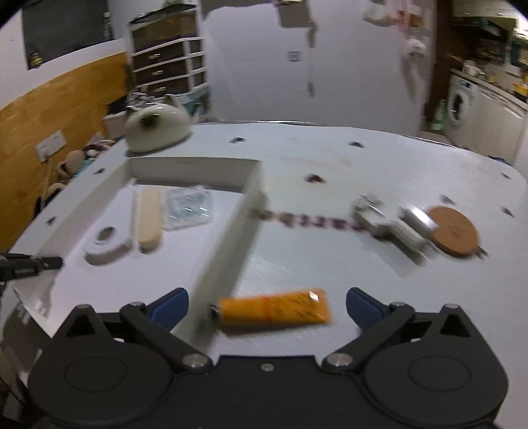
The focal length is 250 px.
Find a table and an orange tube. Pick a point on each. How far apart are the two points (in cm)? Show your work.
Table: at (330, 264), depth ≈ 26.7 cm
Orange tube: at (274, 310), depth ≈ 21.6 cm
Offset across the image ≈ 7.2 cm
Depth offset = 26.7 − 21.6 = 5.1 cm
Straight-line distance = √(offset across the image² + depth offset²) = √(7.2² + 5.1²) = 8.8 cm
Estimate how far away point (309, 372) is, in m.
0.051
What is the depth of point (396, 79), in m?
0.911
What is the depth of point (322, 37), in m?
0.875
